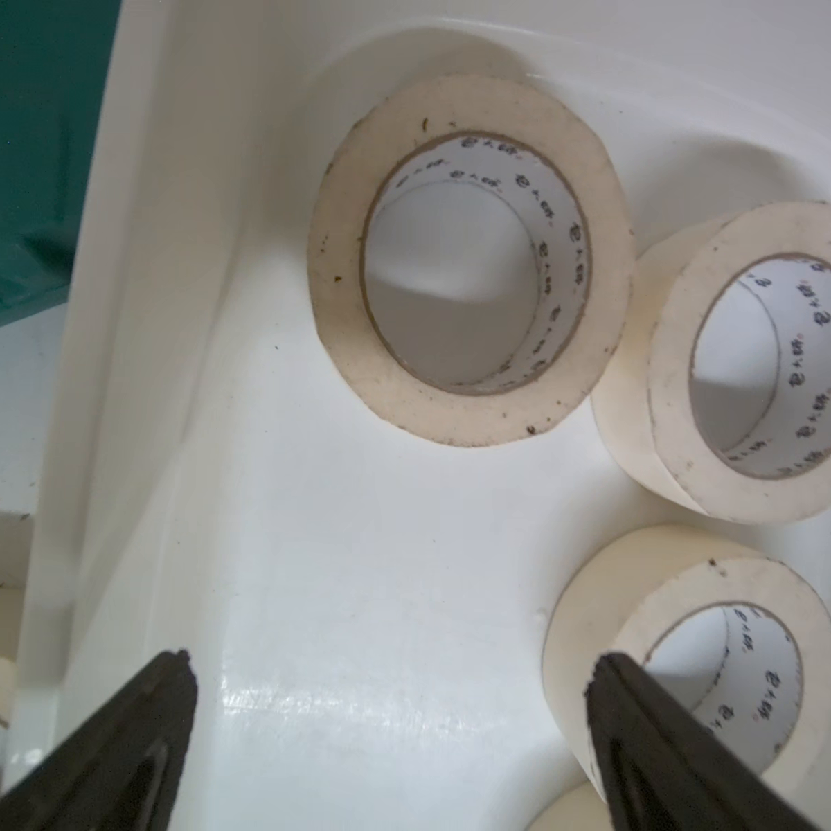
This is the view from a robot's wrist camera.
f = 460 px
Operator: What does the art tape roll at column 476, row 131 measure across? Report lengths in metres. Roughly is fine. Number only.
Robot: 0.11
